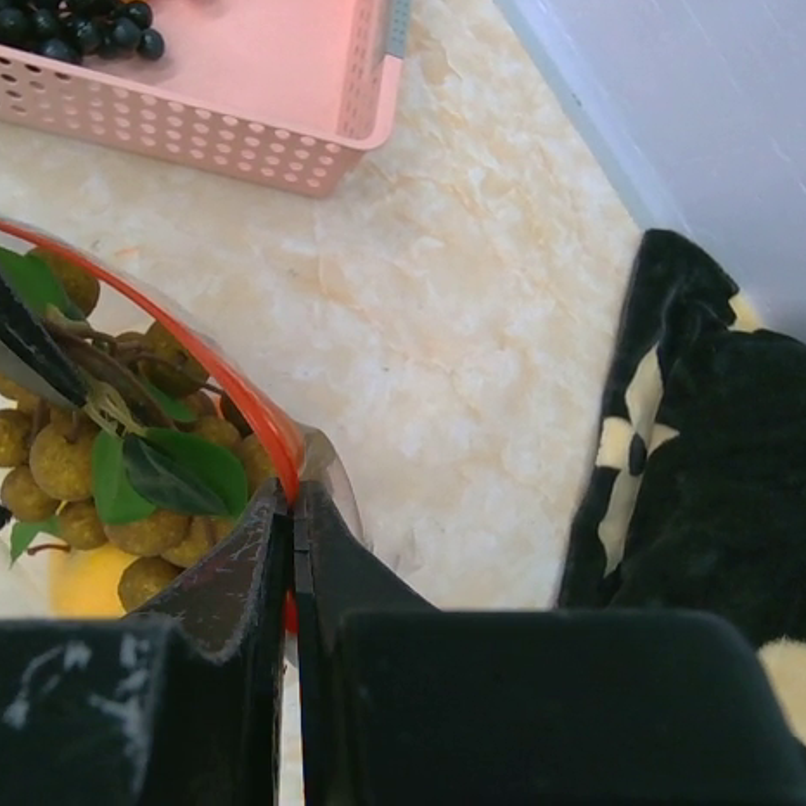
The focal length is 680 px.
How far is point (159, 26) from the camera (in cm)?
44.1
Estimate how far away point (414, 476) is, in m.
0.44
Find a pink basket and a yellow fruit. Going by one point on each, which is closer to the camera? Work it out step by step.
Pink basket: pixel (272, 89), depth ≈ 45.5 cm
Yellow fruit: pixel (4, 429), depth ≈ 23.2 cm
Compare the depths: 23.2 < 45.5
Closer: yellow fruit
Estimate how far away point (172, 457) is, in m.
0.18
